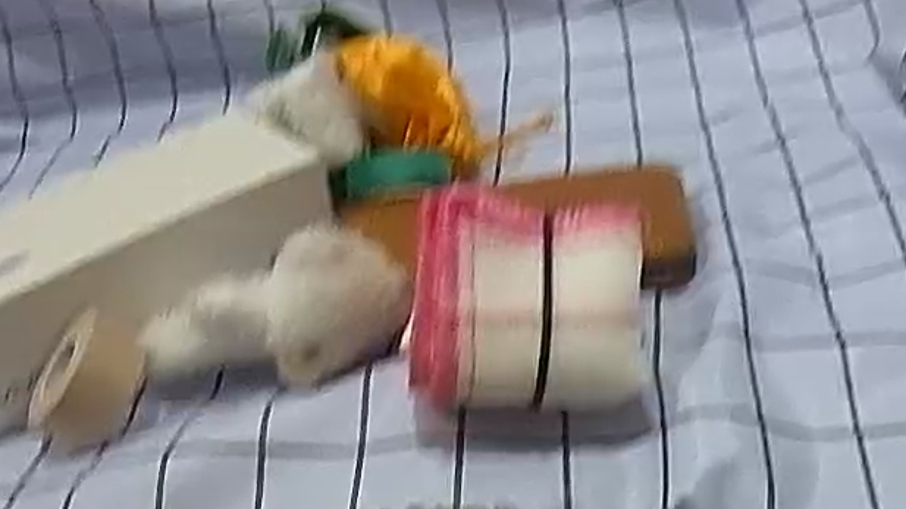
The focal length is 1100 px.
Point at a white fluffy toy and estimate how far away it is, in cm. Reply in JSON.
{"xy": [332, 302], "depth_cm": 38.1}
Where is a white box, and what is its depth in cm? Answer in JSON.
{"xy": [209, 203], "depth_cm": 43.2}
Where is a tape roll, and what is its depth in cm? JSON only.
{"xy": [87, 387], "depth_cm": 37.6}
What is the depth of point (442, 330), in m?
0.342
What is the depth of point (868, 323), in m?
0.401
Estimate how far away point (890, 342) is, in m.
0.391
